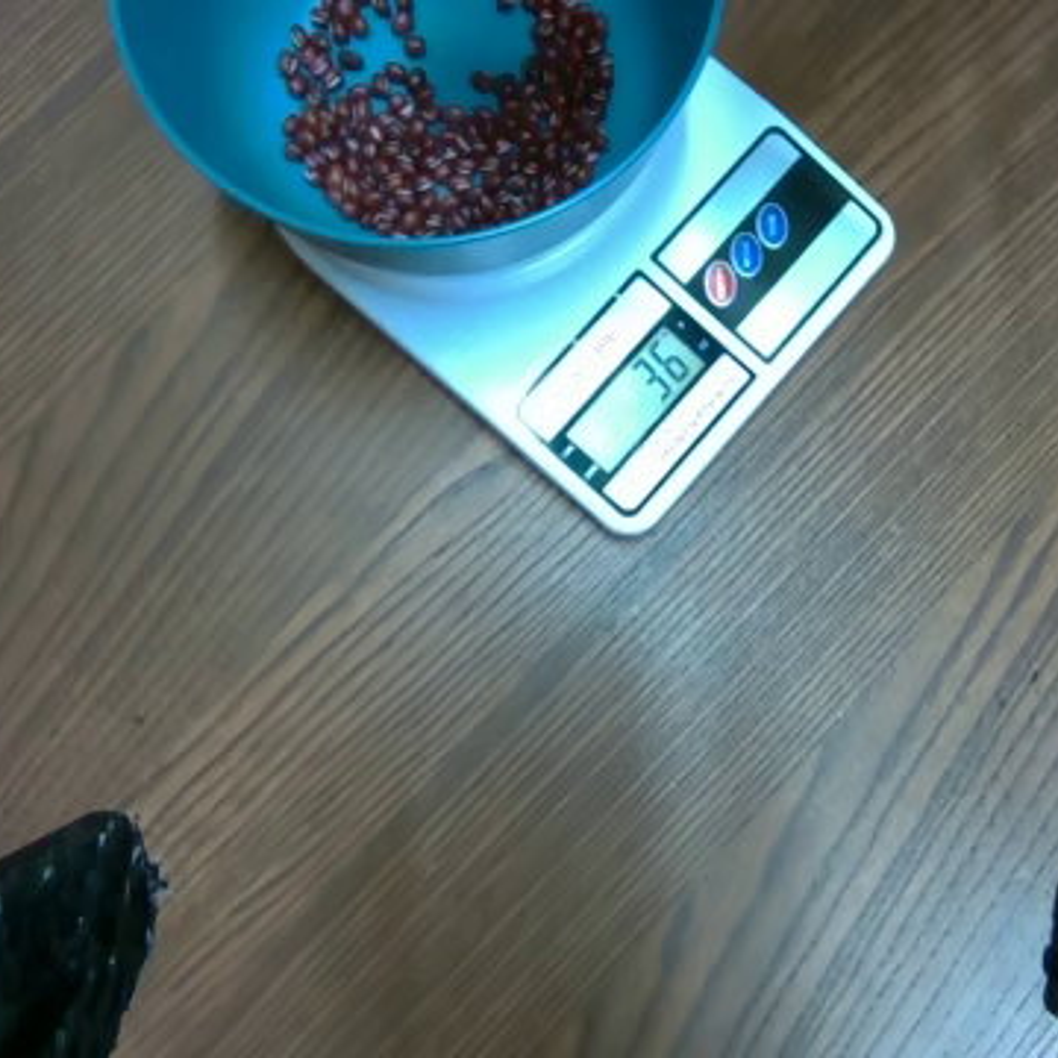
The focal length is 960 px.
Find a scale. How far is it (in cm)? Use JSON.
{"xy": [618, 342], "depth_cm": 32.9}
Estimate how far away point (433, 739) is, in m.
0.330
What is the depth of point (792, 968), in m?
0.324
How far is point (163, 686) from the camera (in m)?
0.329
